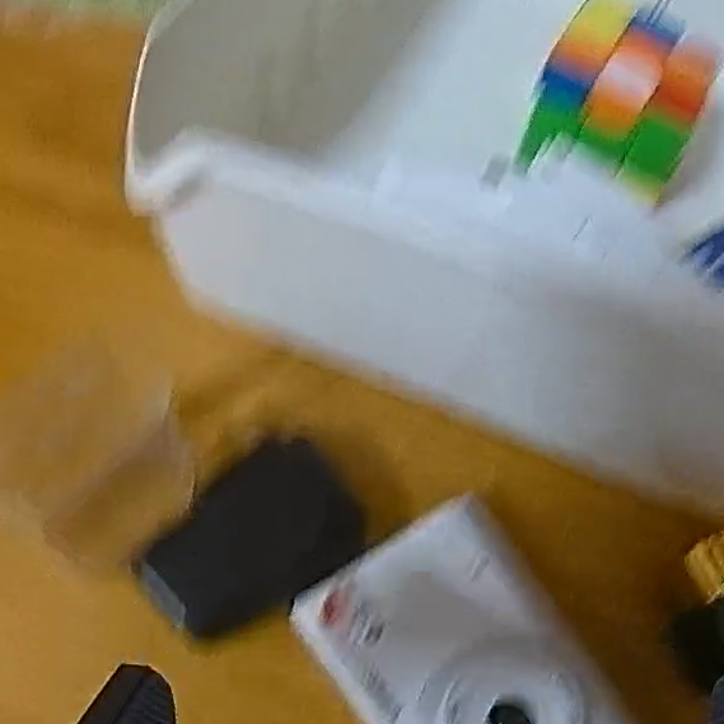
Is the colour cube at column 624, row 93 lost if only the right half of the frame is kept?
=> no
For the quickest grab of the colour cube at column 624, row 93, should the gripper parked at the left or right edge of the picture be used?
=> right
If the white bin at column 636, row 405 were nudged away from the picture's centre line, which way would it travel, right or left?
=> right
